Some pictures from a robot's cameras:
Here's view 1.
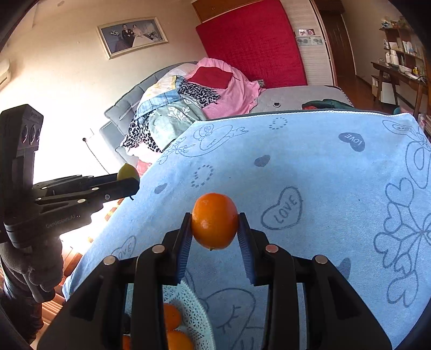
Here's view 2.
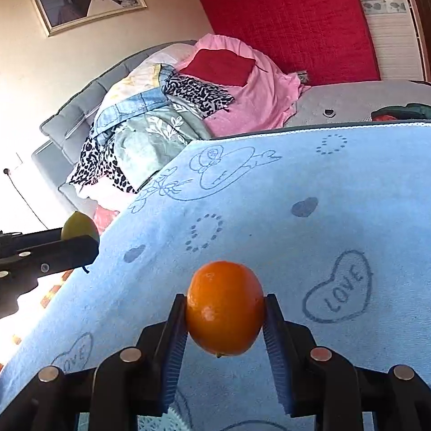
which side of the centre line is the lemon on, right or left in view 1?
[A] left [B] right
A
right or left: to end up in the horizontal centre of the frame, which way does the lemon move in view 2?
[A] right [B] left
A
